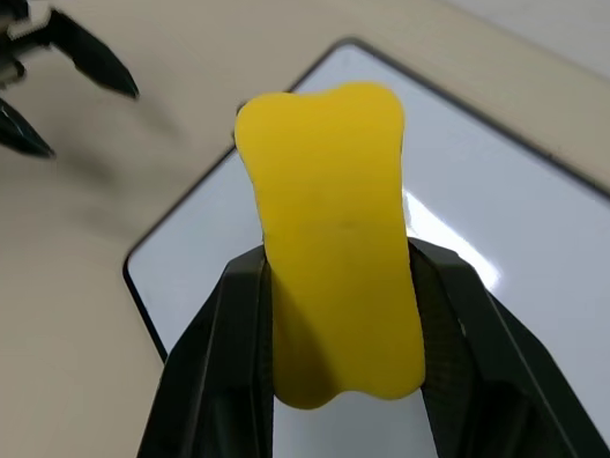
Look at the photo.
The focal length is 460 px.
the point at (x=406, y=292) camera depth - 8.5 centimeters.
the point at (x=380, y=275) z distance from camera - 8.5 centimeters.
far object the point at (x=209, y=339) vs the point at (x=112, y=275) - The point at (x=112, y=275).
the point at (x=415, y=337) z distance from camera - 8.4 centimeters.
